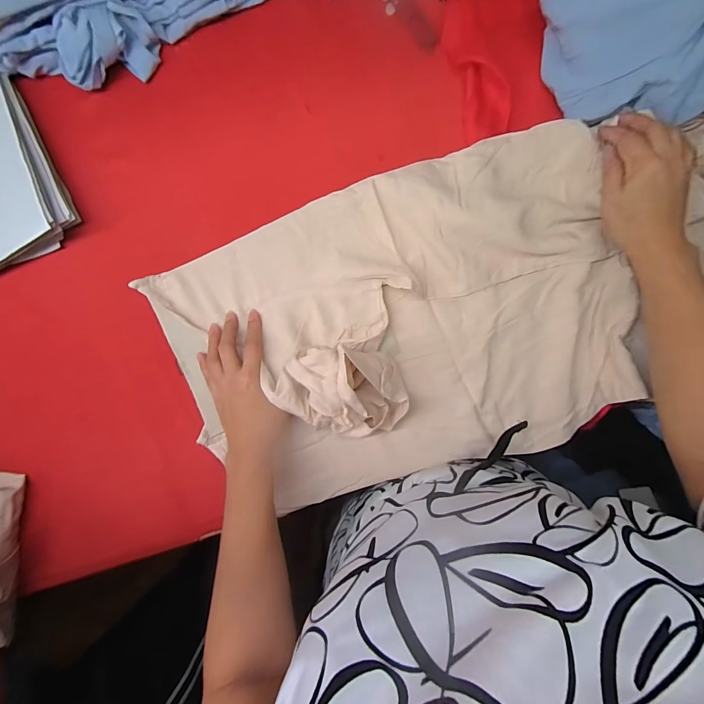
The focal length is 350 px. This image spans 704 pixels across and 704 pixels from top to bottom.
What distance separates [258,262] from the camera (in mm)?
419

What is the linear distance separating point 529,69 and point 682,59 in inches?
5.23

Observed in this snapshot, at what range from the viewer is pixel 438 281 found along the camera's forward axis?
16.20 inches

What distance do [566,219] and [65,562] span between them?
733 mm

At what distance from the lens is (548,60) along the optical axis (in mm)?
376

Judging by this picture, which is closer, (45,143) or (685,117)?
(685,117)

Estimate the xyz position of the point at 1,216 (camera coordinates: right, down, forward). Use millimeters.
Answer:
(-520, -201, 523)

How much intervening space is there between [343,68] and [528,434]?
0.48m

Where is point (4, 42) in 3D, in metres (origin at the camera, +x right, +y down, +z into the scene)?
(-0.365, -0.325, 0.370)

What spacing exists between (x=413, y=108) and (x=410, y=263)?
0.581 feet

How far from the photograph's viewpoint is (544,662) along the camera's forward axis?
0.553 feet

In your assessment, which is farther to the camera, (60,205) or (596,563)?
(60,205)

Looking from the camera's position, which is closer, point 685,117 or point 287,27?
point 685,117

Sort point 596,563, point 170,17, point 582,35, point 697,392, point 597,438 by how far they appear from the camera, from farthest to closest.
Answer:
point 597,438 → point 170,17 → point 582,35 → point 697,392 → point 596,563

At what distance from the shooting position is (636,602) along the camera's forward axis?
18.0 cm

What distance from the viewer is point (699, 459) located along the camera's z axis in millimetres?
299

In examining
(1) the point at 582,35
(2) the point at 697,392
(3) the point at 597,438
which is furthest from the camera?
(3) the point at 597,438

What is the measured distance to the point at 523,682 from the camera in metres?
0.16

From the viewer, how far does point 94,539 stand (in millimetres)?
453

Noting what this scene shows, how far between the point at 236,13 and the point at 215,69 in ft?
0.22

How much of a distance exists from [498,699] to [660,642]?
8.1 centimetres

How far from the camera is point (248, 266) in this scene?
16.59 inches

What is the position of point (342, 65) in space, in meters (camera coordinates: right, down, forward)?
(-0.011, -0.331, 0.407)
